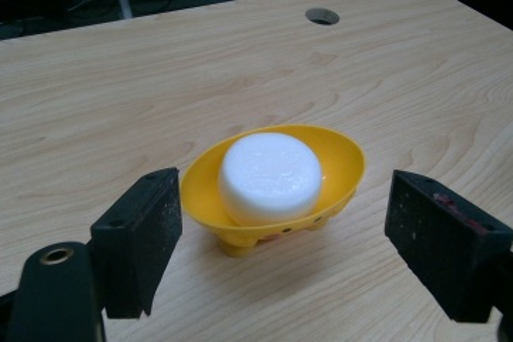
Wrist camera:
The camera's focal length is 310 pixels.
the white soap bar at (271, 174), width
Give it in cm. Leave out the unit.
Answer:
6.2
